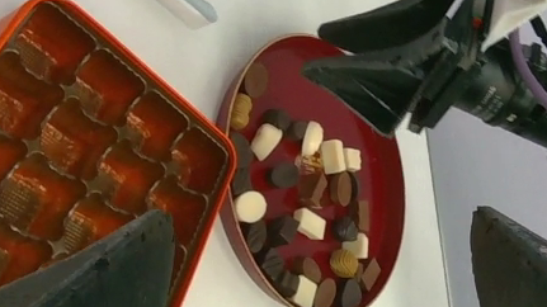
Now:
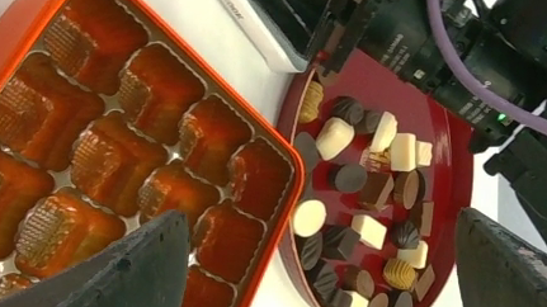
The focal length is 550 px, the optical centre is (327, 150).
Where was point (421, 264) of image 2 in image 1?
[364, 255]
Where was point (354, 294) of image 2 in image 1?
[302, 278]
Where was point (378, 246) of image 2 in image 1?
[320, 236]
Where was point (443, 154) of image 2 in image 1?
[371, 158]
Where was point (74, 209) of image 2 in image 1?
[43, 187]
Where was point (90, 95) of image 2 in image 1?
[52, 86]
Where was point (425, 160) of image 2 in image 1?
[355, 164]
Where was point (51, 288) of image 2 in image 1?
on the gripper
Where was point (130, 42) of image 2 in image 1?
[80, 50]
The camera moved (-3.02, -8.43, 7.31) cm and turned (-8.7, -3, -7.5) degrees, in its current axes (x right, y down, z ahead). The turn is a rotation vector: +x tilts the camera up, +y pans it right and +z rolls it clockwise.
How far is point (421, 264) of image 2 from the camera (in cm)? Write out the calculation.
Match in image 1: (364, 255)
Lens distortion: small
Corrected for the turn = (364, 255) rotated by (8.7, 3, 7.5) degrees = (384, 176)
Shift in y = 176 - 264 = -88 px
Pixels from centre = 176 - 150 = 26 px
Depth = (focal length * move down - pixels from centre * move ahead) / shift = (550 * (-8.43) - 26 * 7.31) / (-88) = (-4636.5 - 190.06) / (-88) = -4826.56 / (-88) = 54.8 cm
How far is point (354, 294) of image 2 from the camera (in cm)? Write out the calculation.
Match in image 1: (302, 278)
Lens distortion: small
Corrected for the turn = (302, 278) rotated by (8.7, 3, 7.5) degrees = (320, 190)
Shift in y = 190 - 294 = -104 px
Pixels from centre = 190 - 150 = 40 px
Depth = (focal length * move down - pixels from centre * move ahead) / shift = (550 * (-8.43) - 40 * 7.31) / (-104) = (-4636.5 - 292.4) / (-104) = -4928.9 / (-104) = 47.4 cm
